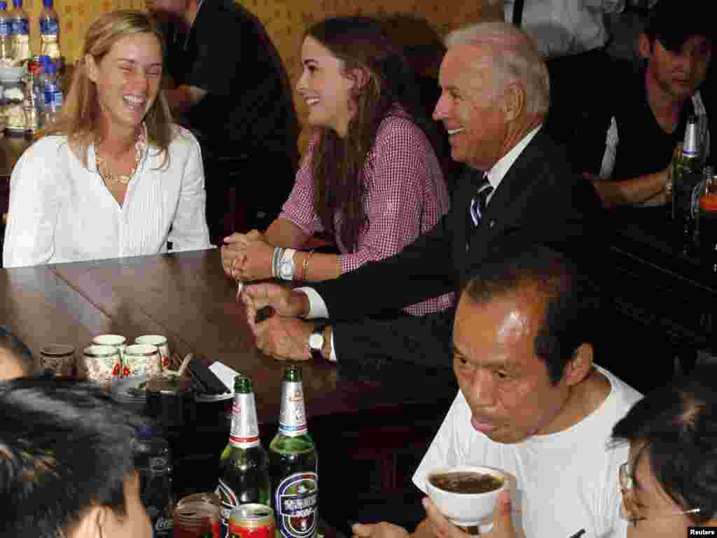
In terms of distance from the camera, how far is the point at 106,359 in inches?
96.9

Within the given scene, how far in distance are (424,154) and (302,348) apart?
40.3 inches

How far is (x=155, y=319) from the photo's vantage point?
2.88 meters

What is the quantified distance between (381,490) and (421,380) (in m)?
0.25

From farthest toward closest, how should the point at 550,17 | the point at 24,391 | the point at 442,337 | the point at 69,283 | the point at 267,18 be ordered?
the point at 267,18 > the point at 550,17 > the point at 69,283 > the point at 442,337 > the point at 24,391

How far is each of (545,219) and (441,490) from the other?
104cm

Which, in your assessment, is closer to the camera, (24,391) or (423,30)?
(24,391)

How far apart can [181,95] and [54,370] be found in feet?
10.3

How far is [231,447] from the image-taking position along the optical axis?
1895 mm

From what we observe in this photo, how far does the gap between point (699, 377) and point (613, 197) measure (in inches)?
102

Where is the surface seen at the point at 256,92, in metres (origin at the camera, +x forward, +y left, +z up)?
(5.64, 0.50, 0.87)

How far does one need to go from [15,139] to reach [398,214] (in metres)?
2.28

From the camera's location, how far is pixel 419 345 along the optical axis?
2594 mm

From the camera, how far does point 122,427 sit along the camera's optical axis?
125 centimetres

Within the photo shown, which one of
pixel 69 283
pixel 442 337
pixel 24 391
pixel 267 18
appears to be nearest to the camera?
pixel 24 391

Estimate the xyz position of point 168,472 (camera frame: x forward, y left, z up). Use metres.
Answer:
(1.94, 0.32, -0.34)

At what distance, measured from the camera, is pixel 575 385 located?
1.95 meters

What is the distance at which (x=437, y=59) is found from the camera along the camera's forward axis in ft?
22.0

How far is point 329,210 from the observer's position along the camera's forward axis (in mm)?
3627

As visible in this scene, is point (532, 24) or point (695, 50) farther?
point (532, 24)

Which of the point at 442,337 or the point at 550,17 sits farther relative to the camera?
the point at 550,17

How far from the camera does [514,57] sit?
2.81 meters

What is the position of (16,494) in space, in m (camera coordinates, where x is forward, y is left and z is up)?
(1.12, 0.33, -0.22)
